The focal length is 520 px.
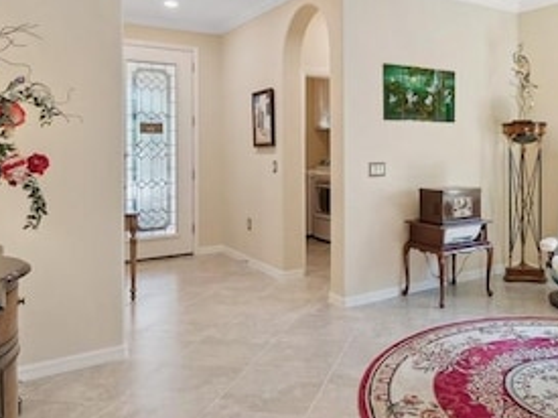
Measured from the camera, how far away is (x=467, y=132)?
4725 mm

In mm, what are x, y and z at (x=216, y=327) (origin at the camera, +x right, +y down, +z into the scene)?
(-389, 826, 4101)

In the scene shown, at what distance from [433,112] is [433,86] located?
9.6 inches

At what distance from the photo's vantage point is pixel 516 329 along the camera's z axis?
11.6 ft

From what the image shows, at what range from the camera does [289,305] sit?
452cm

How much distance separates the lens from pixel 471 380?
2.87 metres

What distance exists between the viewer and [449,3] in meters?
4.49

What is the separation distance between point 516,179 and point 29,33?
427cm

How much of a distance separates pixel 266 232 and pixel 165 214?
1524 mm

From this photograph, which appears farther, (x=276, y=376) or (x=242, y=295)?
(x=242, y=295)

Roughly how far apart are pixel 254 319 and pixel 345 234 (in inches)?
37.2

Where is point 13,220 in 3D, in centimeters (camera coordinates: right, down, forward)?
(-141, 2, 332)

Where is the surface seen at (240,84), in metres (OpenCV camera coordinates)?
(-0.39, -1.47, 6.07)

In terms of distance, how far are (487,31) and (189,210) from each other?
160 inches

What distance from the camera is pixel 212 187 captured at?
22.1 ft

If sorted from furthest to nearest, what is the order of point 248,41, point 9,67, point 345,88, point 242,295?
1. point 248,41
2. point 242,295
3. point 345,88
4. point 9,67

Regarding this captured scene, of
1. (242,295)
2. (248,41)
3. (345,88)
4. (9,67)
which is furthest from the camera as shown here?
(248,41)

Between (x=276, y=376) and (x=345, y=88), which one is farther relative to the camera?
(x=345, y=88)

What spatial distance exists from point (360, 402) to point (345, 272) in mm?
1607

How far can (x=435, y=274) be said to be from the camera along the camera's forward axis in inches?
188

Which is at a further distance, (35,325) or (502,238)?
(502,238)

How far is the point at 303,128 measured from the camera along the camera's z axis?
5167 millimetres

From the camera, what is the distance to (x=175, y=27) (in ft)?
20.6
